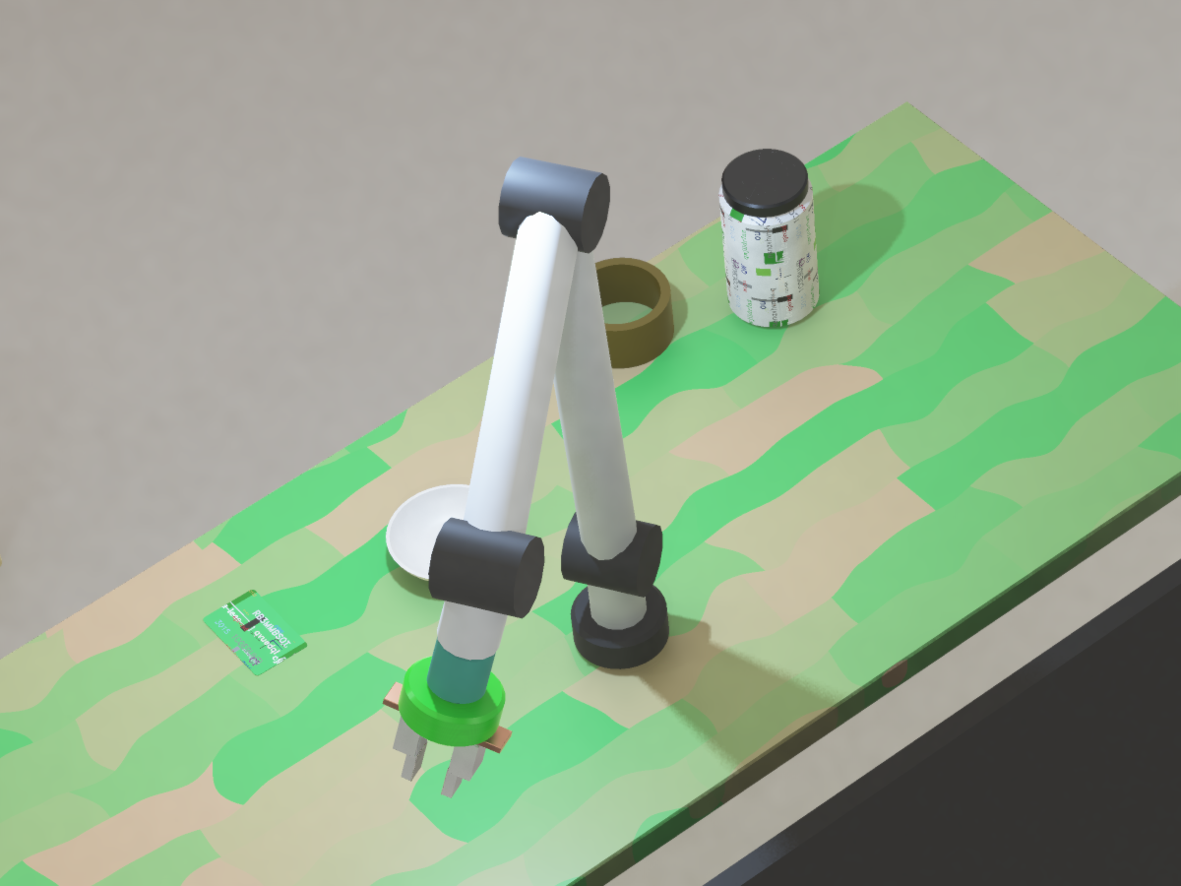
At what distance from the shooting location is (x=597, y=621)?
13.162 ft

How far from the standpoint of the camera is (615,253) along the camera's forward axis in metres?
5.63

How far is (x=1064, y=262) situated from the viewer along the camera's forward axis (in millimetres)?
4317

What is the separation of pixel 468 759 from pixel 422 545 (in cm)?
55.3

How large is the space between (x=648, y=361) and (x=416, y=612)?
0.35 meters

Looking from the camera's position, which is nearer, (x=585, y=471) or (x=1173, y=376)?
(x=585, y=471)

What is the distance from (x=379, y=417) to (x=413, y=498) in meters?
1.34

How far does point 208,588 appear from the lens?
4.13 meters

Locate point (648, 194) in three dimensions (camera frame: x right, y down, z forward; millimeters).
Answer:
(69, -298, 5701)

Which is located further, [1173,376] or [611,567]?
[1173,376]

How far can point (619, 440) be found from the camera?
151.51 inches

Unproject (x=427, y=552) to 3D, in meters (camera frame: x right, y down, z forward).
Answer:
(-0.141, 0.095, 4.129)

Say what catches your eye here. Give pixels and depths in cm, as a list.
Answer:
- card (255, 632): 408.6 cm
- jar (769, 237): 420.1 cm

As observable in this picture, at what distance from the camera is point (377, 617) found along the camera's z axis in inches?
160.91

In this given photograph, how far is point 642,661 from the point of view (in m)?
4.02

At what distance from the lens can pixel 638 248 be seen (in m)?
5.64

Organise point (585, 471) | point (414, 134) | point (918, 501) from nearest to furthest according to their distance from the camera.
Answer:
point (585, 471)
point (918, 501)
point (414, 134)

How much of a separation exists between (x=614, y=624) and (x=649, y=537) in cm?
9.8
